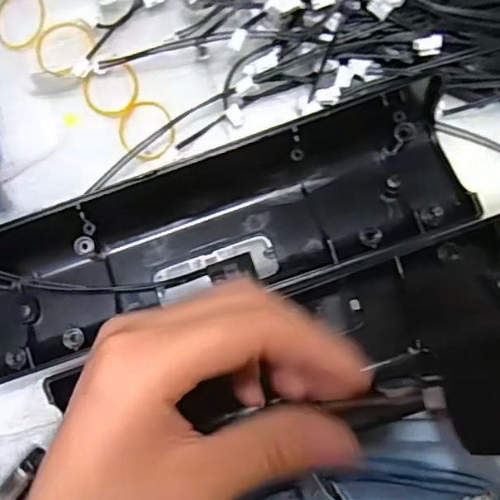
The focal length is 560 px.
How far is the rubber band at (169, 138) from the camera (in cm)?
28.6
